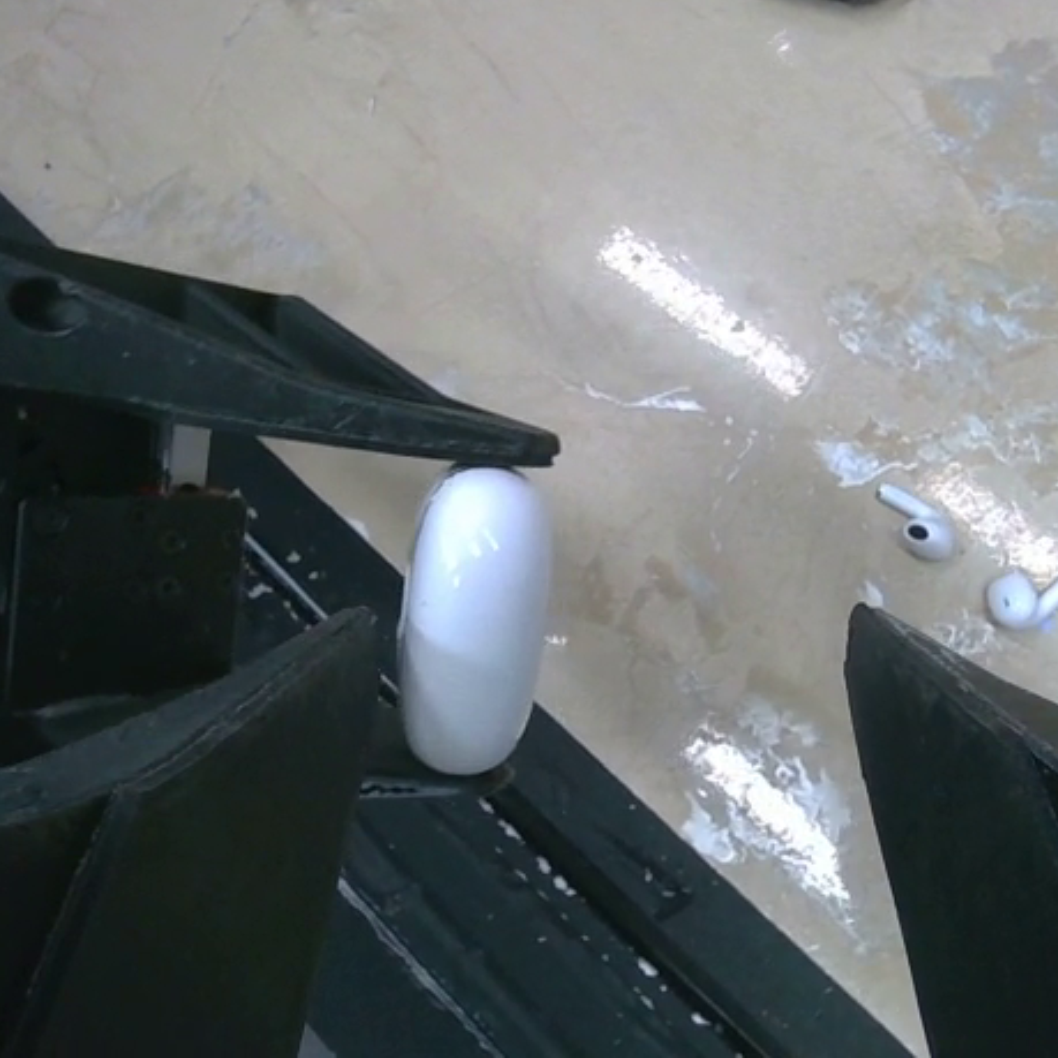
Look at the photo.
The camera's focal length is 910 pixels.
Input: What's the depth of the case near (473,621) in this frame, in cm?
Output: It's about 14.8 centimeters away.
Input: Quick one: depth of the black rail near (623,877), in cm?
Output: Roughly 32.4 centimeters from the viewpoint.
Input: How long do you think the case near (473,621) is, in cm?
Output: I make the case near (473,621) about 5.3 centimeters.
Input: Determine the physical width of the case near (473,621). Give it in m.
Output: About 0.024 meters across.
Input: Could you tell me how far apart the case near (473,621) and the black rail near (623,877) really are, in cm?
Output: ~21.0 centimeters
